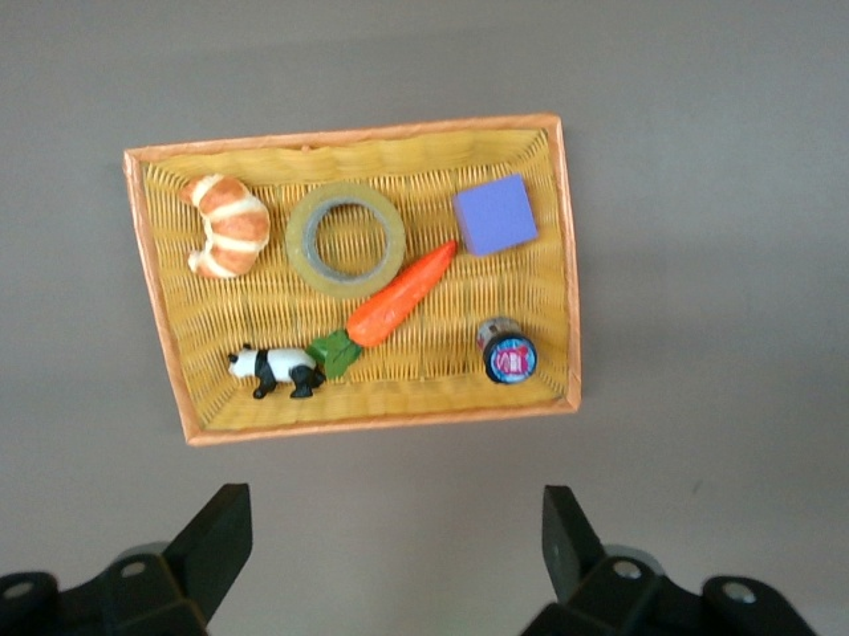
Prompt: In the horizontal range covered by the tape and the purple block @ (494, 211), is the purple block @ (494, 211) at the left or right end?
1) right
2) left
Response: 1

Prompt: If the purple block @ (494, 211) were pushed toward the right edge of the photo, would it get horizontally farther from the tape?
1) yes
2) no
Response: 1

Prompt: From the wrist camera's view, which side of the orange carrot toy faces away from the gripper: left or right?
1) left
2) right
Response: 1

